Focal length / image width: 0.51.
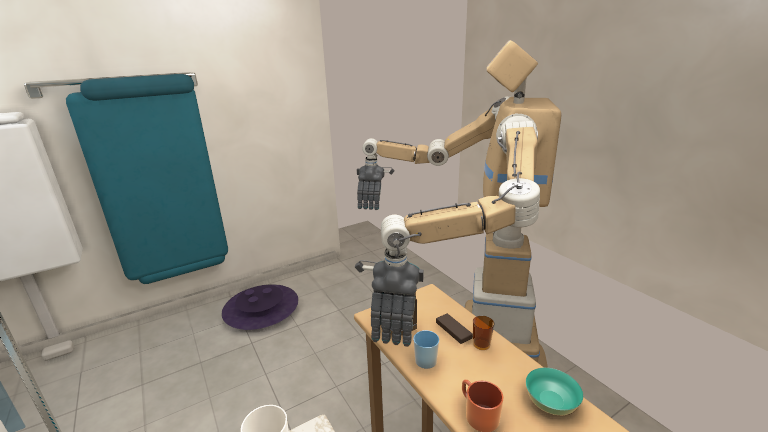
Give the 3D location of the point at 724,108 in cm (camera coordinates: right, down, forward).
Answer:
(188.2, -59.4, 219.8)

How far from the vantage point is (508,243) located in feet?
5.358

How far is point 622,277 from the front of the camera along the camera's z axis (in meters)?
2.939

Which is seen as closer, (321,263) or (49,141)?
(49,141)

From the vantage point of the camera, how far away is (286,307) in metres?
2.754

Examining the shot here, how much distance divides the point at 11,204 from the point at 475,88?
3.455 meters

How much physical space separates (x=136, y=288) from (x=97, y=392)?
71.2 cm

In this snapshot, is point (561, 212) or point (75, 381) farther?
point (561, 212)

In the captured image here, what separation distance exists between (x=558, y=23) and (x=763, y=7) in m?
1.171

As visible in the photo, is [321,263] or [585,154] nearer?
[585,154]

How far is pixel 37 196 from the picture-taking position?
2083mm

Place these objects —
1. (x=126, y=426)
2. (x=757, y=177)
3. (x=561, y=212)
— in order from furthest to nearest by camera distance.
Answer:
(x=561, y=212), (x=757, y=177), (x=126, y=426)

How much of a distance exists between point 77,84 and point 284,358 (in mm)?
1862

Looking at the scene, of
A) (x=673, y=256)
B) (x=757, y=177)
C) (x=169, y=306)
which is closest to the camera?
(x=757, y=177)

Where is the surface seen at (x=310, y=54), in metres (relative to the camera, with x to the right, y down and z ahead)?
(-0.512, -1.126, 2.771)

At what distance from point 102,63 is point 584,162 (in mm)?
3191

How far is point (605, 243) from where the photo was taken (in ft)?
9.814

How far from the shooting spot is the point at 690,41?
88.90 inches

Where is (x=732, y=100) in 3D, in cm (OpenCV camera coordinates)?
(189.4, -62.8, 216.0)

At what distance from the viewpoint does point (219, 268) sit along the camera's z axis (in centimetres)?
293.9

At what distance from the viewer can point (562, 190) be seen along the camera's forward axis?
3.203 meters

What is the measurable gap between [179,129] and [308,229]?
122.5cm

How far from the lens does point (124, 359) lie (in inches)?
93.74
